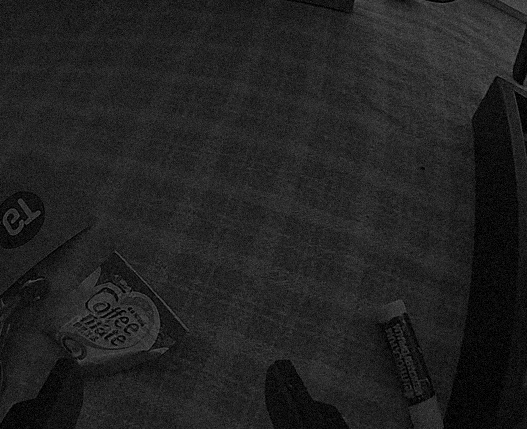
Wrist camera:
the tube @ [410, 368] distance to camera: 7in
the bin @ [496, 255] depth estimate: 7in
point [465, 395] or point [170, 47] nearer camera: point [465, 395]
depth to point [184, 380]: 7in
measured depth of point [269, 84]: 10in
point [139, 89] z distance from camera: 10in
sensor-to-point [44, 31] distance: 11in
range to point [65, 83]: 10in
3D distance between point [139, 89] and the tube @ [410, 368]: 9in
